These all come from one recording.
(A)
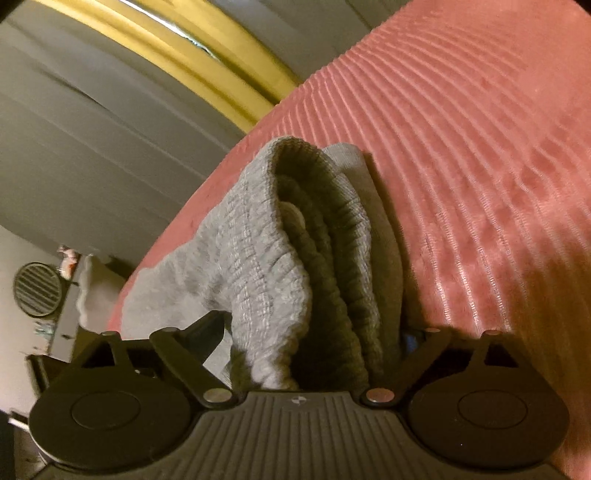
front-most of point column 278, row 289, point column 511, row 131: point column 278, row 289
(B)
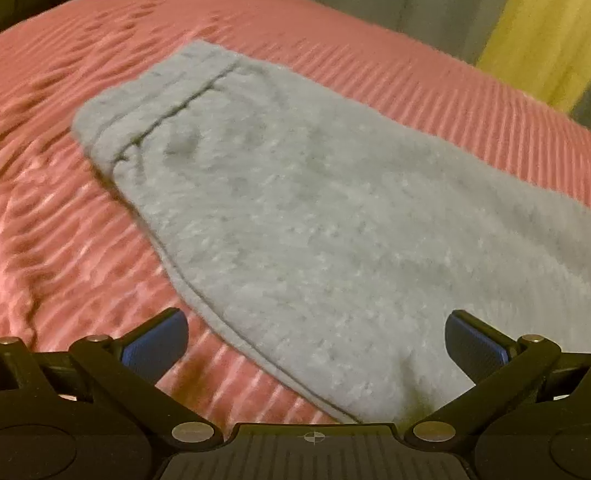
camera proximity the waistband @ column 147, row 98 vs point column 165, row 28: waistband @ column 147, row 98
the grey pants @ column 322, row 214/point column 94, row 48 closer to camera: grey pants @ column 322, row 214
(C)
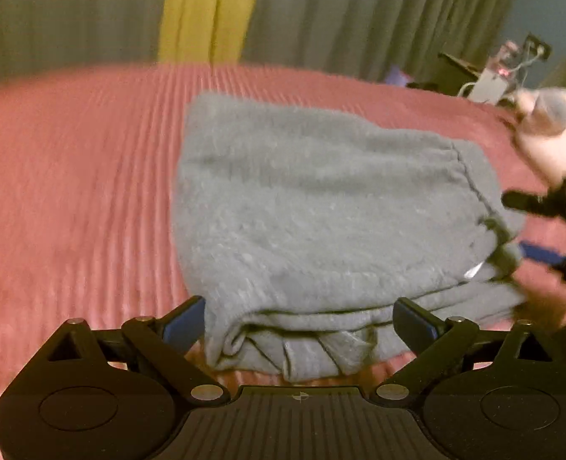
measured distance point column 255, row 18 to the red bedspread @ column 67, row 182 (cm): 108.6
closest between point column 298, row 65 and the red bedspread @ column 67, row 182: red bedspread @ column 67, row 182
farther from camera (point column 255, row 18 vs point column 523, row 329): point column 255, row 18
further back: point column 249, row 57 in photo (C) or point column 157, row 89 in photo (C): point column 249, row 57 in photo (C)
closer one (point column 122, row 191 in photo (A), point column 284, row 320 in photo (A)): point column 284, row 320 in photo (A)
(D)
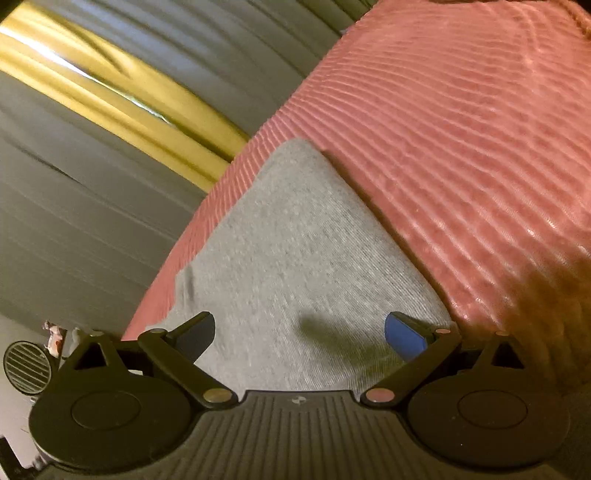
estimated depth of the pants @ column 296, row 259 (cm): 21.6
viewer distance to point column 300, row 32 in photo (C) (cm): 109.5
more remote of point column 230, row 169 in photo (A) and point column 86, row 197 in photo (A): point column 86, row 197 in photo (A)
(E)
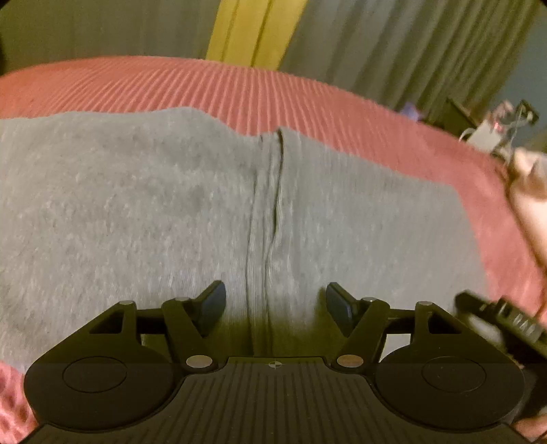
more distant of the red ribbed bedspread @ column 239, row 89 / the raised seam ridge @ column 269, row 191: red ribbed bedspread
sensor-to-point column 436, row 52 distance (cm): 89.7
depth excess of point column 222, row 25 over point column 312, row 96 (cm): 39.6
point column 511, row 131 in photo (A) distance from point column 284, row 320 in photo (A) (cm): 18.9
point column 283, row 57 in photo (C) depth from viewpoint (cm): 116.4
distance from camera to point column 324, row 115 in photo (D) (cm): 35.1
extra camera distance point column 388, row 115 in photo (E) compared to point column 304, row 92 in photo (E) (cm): 6.7
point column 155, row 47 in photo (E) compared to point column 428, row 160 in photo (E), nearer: point column 428, row 160 in photo (E)
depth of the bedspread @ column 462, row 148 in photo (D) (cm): 17.7
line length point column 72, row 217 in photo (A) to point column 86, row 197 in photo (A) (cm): 25.1
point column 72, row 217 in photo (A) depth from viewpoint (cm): 126.9
